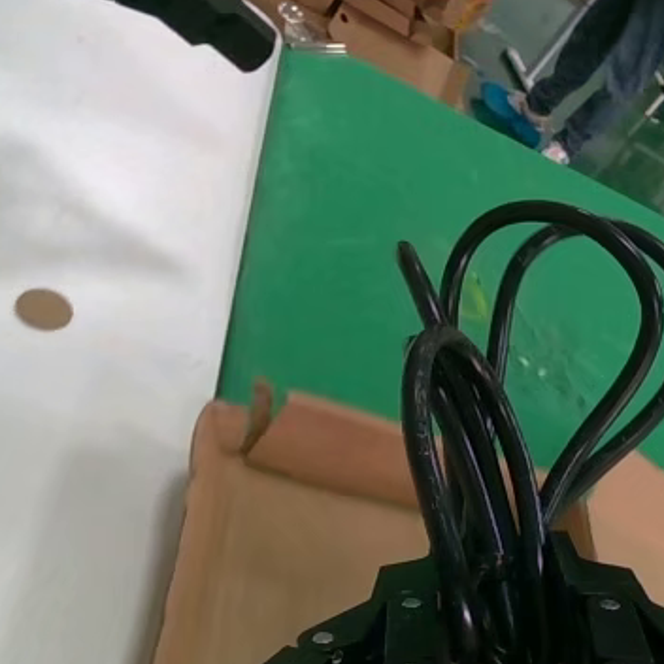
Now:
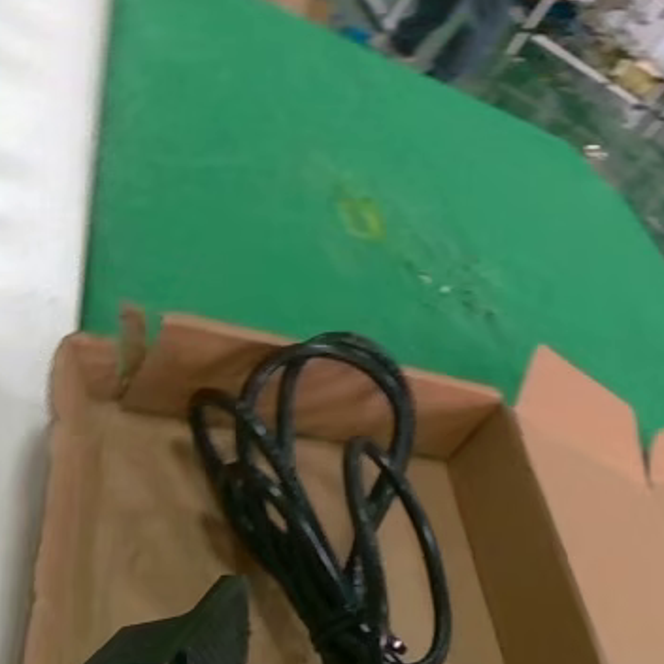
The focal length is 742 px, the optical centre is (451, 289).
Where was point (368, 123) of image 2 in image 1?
[488, 206]
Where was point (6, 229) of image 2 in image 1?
[170, 298]
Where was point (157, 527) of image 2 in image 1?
[260, 573]
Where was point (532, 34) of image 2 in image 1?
out of view
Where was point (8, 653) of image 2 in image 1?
[135, 662]
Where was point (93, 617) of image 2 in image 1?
[202, 644]
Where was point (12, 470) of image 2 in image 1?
[153, 509]
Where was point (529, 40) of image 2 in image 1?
out of view
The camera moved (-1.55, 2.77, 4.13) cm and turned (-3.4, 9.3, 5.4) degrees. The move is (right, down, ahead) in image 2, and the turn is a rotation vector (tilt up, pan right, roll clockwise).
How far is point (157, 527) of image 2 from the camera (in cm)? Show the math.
In image 1: (260, 573)
Lens distortion: small
With the camera's turn undone = (260, 573) rotated by (3.4, -9.3, -5.4) degrees = (158, 560)
Shift in y = 560 − 527 = 33 px
Pixels from centre = 560 − 289 = 271 px
Depth = (focal length × move down − pixels from centre × move ahead) ÷ shift = (742 × 2.77 − 271 × 4.13) ÷ 33 = (2055.34 − 1119.23) ÷ 33 = 936.11 ÷ 33 = 28.4 cm
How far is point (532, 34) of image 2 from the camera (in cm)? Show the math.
In image 1: out of view, so can't triangulate
Depth by eye ≈ 436.9 cm
